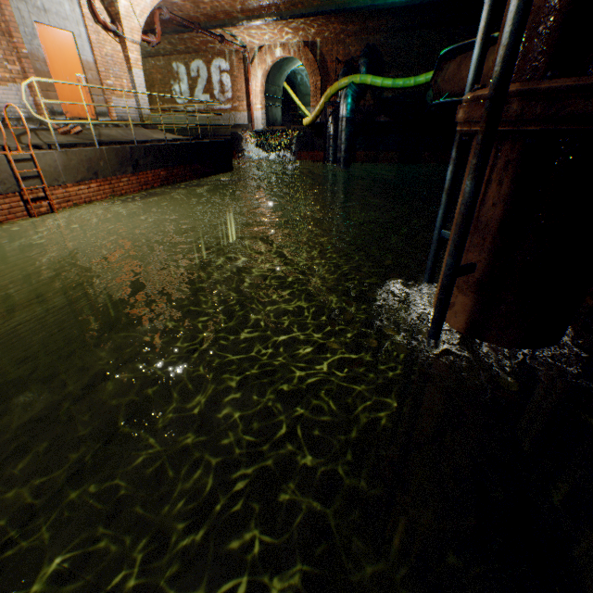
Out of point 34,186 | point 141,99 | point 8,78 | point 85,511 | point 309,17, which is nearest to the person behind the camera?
point 85,511

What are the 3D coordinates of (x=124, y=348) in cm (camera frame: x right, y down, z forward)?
(-464, 141, 800)

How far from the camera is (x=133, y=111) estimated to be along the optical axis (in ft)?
35.0

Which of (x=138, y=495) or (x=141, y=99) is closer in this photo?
(x=138, y=495)

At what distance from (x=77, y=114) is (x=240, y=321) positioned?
7.86 metres

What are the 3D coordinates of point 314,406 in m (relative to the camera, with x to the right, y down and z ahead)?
(0.42, 2.52, 6.81)

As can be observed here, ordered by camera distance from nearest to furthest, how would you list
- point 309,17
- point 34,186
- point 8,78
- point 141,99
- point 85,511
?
point 85,511
point 34,186
point 8,78
point 141,99
point 309,17

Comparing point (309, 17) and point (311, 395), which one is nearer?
point (311, 395)

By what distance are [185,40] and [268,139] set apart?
657 centimetres

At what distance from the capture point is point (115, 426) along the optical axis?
6.26 m

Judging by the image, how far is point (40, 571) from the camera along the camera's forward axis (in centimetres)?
430

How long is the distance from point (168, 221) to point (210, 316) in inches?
138

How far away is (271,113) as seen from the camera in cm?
2117

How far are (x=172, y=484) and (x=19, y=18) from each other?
11.4m

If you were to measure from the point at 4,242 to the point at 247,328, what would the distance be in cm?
606

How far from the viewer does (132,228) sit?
870cm

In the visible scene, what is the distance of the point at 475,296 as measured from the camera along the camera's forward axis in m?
2.31

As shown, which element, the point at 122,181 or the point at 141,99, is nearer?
the point at 122,181

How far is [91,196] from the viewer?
739 cm

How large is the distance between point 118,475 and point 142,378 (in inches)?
92.0

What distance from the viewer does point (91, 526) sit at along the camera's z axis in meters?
4.88

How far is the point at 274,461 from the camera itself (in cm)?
585

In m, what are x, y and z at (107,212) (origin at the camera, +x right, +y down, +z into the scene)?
(-5.02, -2.22, 7.86)
